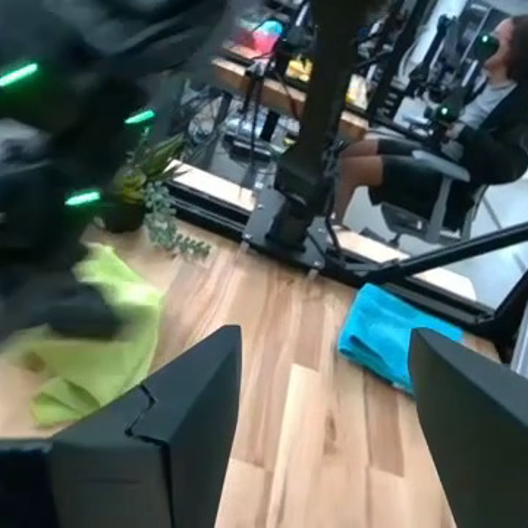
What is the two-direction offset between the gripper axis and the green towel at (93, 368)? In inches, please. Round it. It's 7 inches to the left and 6 inches down in the gripper's frame.
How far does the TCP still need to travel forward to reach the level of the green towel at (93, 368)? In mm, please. 239 millimetres forward.
